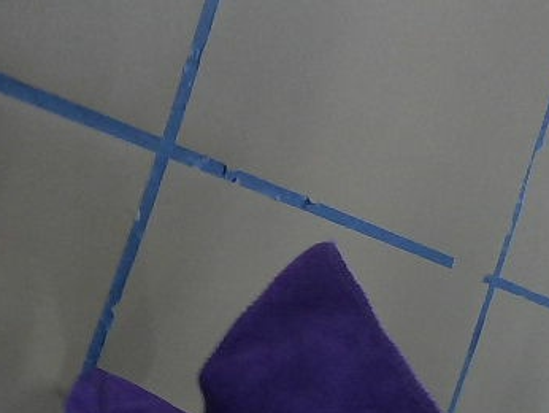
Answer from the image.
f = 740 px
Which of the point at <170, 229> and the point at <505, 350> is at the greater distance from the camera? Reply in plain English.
the point at <505, 350>
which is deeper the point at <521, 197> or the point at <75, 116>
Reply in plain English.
It's the point at <521, 197>.
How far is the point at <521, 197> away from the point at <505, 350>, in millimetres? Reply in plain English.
The distance is about 157 mm.
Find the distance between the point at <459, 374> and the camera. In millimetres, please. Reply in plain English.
Looks like 709 mm.
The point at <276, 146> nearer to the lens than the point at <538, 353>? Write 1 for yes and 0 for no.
1
